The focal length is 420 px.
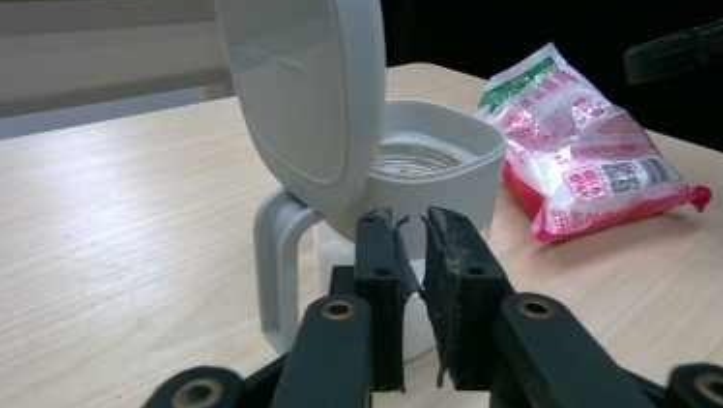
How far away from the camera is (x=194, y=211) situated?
315mm

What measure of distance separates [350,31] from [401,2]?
1.440 metres

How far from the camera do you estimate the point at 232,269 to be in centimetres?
26.1

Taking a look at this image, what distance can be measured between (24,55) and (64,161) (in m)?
1.330

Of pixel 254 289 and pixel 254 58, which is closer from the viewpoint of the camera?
pixel 254 58

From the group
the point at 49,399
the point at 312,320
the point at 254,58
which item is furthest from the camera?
the point at 49,399

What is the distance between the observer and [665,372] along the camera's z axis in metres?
0.196

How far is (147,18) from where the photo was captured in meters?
1.496

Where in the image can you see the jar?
(451, 163)

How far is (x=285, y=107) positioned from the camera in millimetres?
136

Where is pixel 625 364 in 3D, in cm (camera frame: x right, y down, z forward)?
(13.1, 8.0, 20.1)

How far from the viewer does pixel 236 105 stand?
1.693 ft

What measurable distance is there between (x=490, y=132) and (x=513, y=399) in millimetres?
133

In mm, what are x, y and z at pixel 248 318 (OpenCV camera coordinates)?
(-61, 62, 228)

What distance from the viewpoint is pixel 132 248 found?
0.911 ft

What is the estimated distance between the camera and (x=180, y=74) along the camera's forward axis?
164.7 centimetres

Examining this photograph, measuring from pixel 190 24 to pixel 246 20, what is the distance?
1.677 meters

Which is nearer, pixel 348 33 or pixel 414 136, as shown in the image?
pixel 348 33
